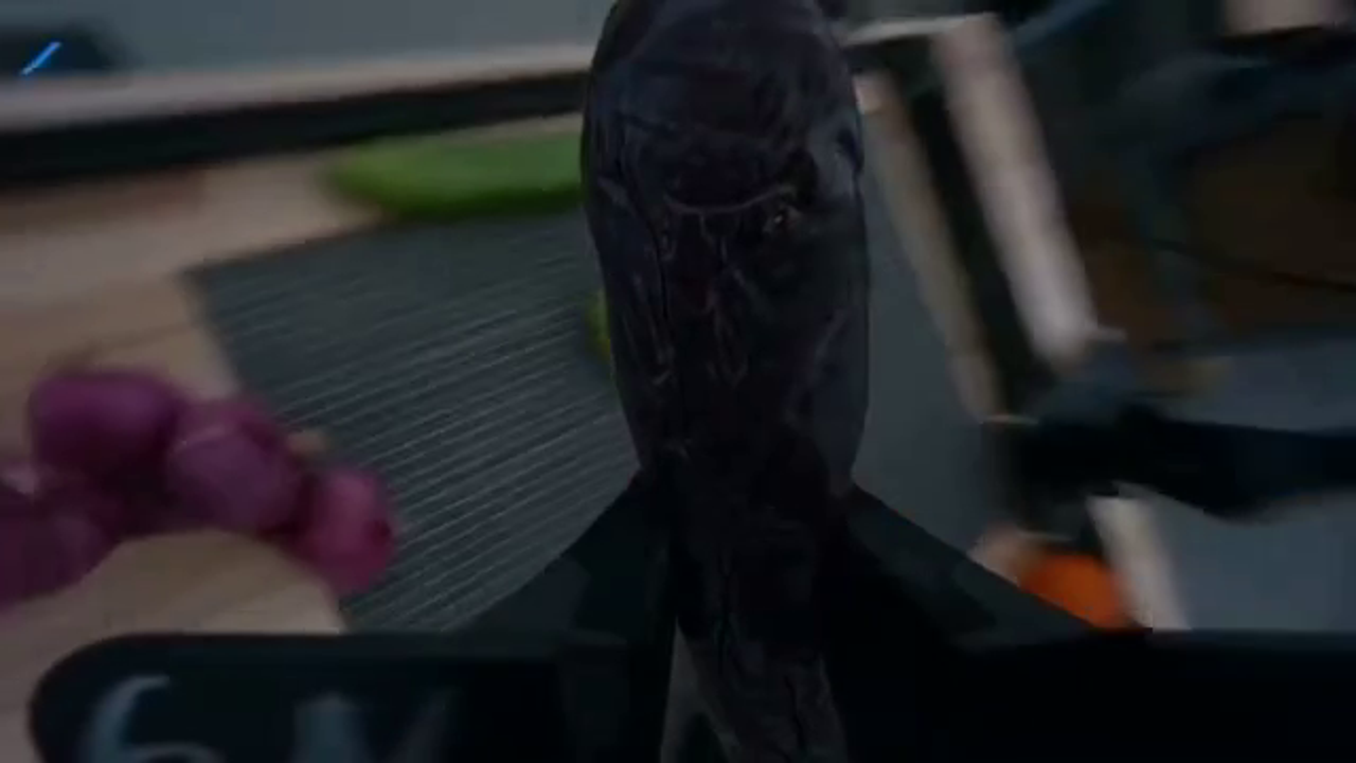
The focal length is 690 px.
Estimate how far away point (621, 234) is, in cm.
8.0
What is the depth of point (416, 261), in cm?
33.4
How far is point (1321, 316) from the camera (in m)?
1.74
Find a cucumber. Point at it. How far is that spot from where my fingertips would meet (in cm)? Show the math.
Where the fingertips would meet: pixel (746, 507), depth ≈ 11.0 cm
Cucumber: pixel (458, 172), depth ≈ 33.5 cm
Ahead = object depth − fingertip depth = 33.5 − 11.0 = 22.5 cm
Right of the fingertips ≈ -12.0 cm
Down from the fingertips ≈ -12.4 cm
Distance = √(ahead² + right² + down²) = √(22.5² + (-12.0)² + (-12.4)²) = 28.4 cm
